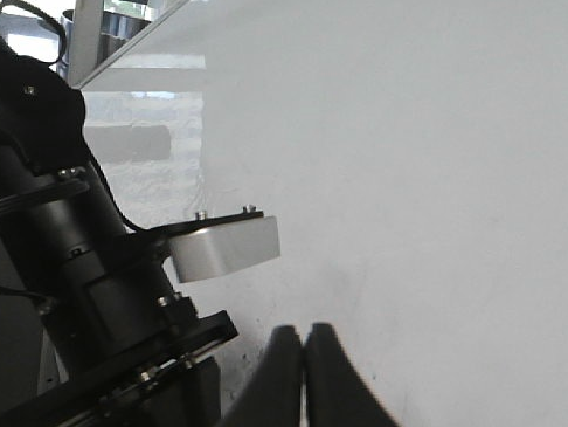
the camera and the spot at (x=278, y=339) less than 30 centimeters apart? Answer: yes
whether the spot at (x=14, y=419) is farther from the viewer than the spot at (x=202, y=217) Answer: no
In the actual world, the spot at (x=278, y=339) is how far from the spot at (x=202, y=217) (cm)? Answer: 35.7
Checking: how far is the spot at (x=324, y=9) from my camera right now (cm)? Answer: 60.4
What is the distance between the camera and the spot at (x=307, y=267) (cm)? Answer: 41.8
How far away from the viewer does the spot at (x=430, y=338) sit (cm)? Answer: 33.4
